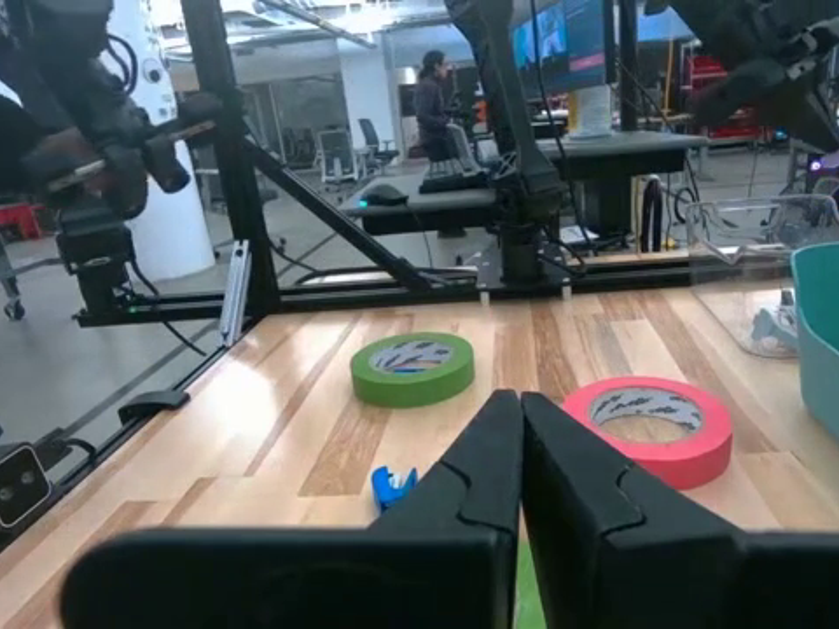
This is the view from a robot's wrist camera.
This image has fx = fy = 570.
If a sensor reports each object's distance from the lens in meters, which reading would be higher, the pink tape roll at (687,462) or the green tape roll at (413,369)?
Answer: the green tape roll
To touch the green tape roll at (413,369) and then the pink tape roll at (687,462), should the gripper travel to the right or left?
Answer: right
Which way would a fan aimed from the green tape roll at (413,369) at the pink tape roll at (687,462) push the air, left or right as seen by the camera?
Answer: right
